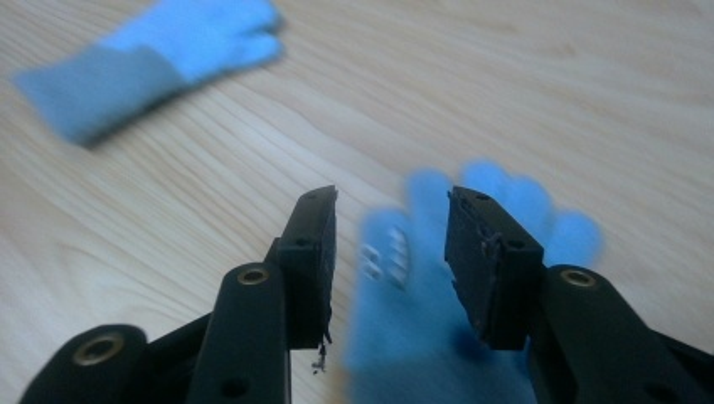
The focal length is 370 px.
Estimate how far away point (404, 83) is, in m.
0.186
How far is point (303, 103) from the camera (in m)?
0.184
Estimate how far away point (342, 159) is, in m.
0.168
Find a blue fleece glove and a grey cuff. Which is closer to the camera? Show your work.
Blue fleece glove: at (418, 357), depth ~ 11.8 cm
Grey cuff: at (90, 91), depth ~ 17.2 cm
Comparison: 11.8 < 17.2
Closer: blue fleece glove
